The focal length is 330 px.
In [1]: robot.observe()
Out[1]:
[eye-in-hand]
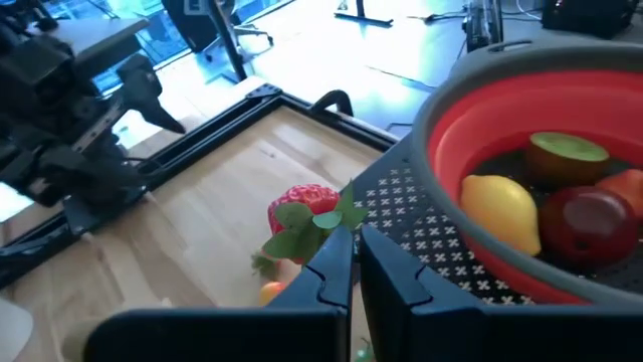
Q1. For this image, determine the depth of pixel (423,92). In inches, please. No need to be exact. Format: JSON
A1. {"result_in": 83}

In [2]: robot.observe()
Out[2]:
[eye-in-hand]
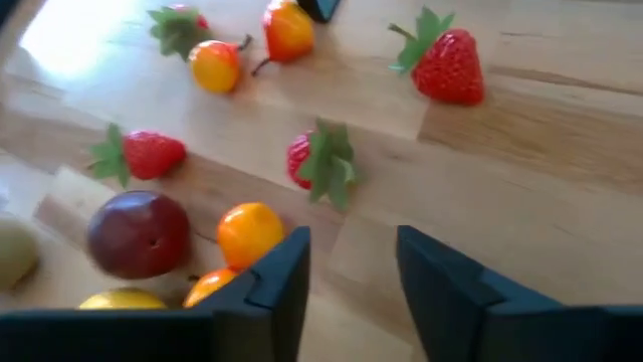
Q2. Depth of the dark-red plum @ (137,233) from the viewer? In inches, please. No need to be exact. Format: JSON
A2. {"result_in": 6}

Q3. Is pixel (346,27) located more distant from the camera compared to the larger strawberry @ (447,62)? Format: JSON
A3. {"result": true}

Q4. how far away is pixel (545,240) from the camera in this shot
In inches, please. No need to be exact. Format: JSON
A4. {"result_in": 5}

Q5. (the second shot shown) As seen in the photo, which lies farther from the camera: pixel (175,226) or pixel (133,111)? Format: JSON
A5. {"result": "pixel (133,111)"}

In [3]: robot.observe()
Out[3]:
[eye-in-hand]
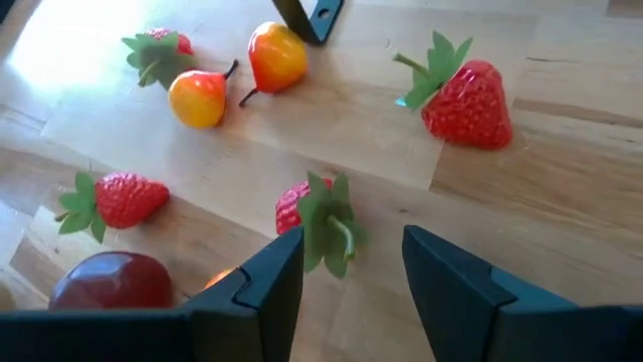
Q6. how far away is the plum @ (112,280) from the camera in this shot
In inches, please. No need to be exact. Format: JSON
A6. {"result_in": 5}

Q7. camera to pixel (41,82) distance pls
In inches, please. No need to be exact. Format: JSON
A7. {"result_in": 11}

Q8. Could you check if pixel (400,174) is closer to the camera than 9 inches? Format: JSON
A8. {"result": true}

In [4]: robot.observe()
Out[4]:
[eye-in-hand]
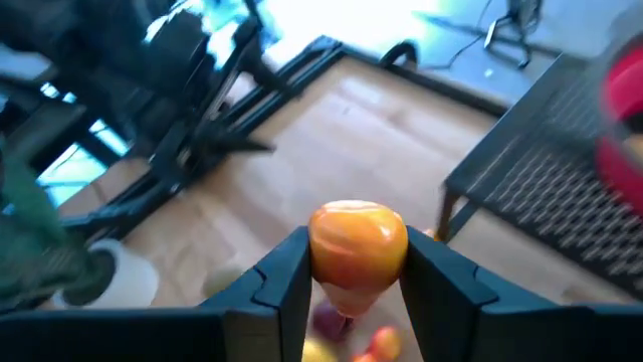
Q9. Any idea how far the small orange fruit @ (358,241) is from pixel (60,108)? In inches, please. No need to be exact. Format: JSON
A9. {"result_in": 34}

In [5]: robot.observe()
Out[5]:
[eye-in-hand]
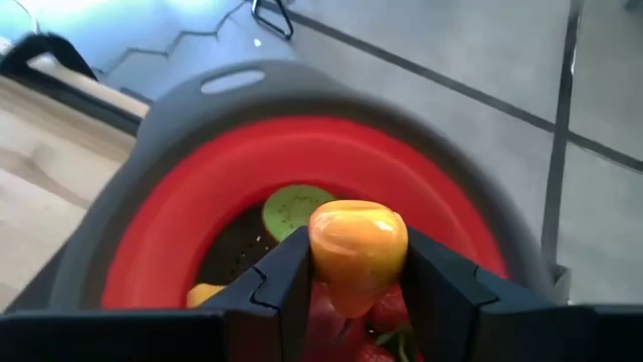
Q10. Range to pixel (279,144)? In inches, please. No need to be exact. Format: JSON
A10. {"result_in": 7}

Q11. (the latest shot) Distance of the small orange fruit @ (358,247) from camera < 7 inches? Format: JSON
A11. {"result": true}

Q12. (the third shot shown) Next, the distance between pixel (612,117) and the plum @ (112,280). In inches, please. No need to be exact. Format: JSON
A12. {"result_in": 8}

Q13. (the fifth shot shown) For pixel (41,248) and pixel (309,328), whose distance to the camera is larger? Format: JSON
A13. {"result": "pixel (41,248)"}

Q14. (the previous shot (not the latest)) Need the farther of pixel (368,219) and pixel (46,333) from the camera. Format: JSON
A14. {"result": "pixel (368,219)"}

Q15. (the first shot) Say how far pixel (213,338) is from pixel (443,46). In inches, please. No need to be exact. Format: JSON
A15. {"result_in": 109}

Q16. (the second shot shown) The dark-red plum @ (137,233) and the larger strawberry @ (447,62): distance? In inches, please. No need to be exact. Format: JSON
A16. {"result_in": 6}

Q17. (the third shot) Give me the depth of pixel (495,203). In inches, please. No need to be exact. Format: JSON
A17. {"result_in": 5}

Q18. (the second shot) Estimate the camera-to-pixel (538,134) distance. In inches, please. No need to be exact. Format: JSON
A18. {"result_in": 6}

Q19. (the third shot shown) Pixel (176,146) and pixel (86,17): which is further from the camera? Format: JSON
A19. {"result": "pixel (86,17)"}

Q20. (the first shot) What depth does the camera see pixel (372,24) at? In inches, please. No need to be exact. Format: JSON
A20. {"result_in": 120}

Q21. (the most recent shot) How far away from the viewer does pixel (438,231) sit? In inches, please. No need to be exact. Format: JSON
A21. {"result_in": 7}

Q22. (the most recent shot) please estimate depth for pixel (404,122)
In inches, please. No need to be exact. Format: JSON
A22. {"result_in": 7}

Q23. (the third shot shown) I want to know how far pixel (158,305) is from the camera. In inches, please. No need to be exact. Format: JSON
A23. {"result_in": 6}

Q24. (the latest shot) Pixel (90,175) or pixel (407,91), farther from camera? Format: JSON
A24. {"result": "pixel (407,91)"}

